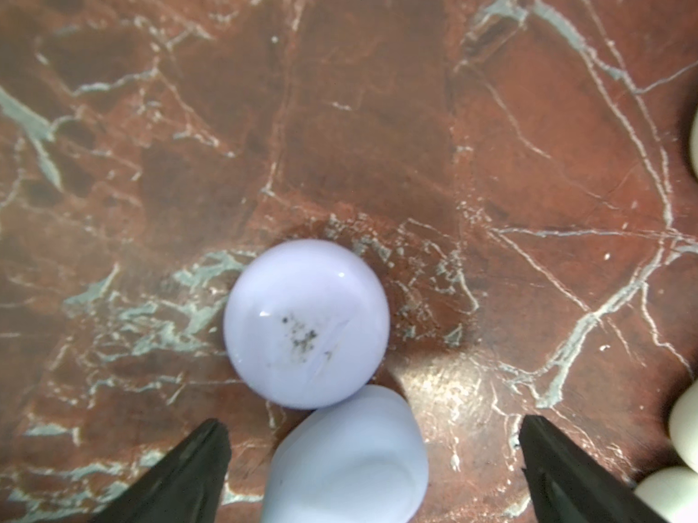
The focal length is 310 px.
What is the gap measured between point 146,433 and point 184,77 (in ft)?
0.37

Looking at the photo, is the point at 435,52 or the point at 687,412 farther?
the point at 687,412

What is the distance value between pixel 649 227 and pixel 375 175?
0.11m

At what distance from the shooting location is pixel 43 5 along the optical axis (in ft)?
0.29

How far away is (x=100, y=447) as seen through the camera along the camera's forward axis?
0.12 metres

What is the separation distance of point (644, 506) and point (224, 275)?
4.65 inches

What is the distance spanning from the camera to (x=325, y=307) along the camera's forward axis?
88mm

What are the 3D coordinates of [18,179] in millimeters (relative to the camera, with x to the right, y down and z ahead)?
(-95, -23, 97)

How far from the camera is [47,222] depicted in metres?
0.10

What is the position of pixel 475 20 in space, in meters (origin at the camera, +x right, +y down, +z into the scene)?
(0.040, -0.071, 0.092)

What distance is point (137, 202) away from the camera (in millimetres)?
100

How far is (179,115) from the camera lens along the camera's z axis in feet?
0.31

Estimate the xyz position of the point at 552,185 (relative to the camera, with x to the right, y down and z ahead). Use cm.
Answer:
(7.3, -2.6, 10.4)

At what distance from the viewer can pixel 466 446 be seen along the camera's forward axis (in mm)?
123

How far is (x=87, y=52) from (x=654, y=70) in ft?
0.59

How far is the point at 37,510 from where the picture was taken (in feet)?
0.39

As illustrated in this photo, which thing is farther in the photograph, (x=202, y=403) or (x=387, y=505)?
(x=202, y=403)

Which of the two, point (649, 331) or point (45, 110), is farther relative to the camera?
point (649, 331)

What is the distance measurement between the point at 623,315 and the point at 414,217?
0.10 metres

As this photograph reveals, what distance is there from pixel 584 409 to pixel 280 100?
16.2 cm

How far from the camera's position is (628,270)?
11.1 cm
